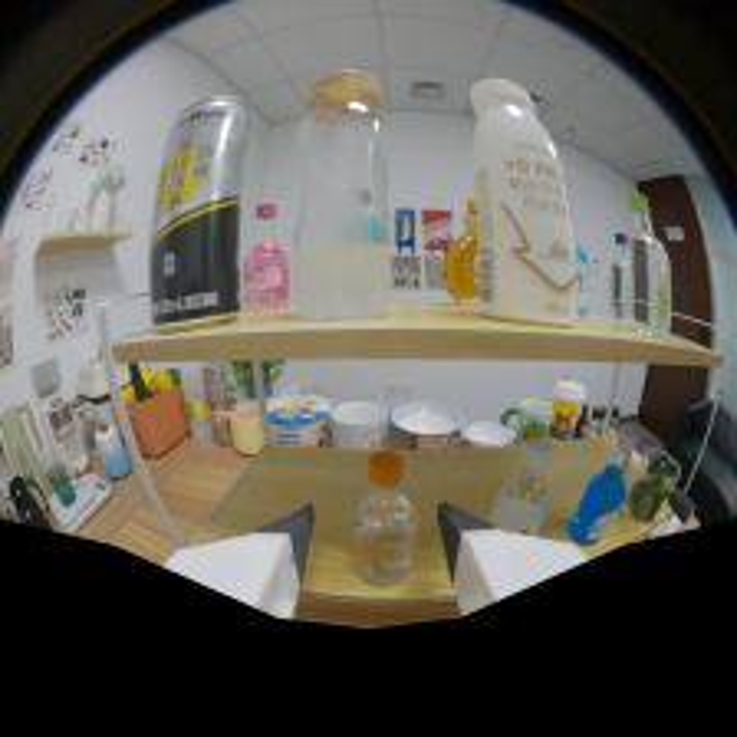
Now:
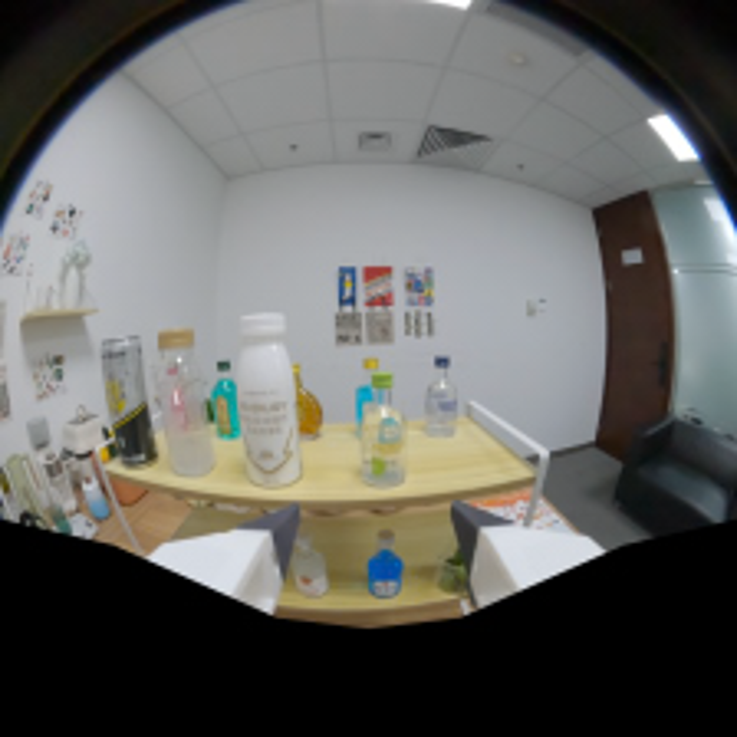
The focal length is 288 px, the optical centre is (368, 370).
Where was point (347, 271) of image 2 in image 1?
[405, 213]
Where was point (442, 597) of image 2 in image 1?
[639, 528]
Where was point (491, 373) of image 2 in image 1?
hidden
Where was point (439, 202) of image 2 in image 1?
hidden
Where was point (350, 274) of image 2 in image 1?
[409, 216]
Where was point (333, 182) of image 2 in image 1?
[386, 127]
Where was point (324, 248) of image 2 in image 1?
[379, 189]
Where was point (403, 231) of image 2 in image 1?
[461, 178]
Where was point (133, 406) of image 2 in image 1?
[217, 194]
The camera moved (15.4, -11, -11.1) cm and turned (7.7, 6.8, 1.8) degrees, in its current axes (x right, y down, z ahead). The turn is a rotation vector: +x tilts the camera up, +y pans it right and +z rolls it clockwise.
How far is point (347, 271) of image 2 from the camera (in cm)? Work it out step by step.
Match in image 1: (405, 213)
Lens distortion: too large to triangulate
Estimated depth: about 196.7 cm
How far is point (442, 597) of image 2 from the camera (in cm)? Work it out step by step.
Match in image 1: (639, 528)
Lens distortion: too large to triangulate
Estimated depth: about 25.1 cm
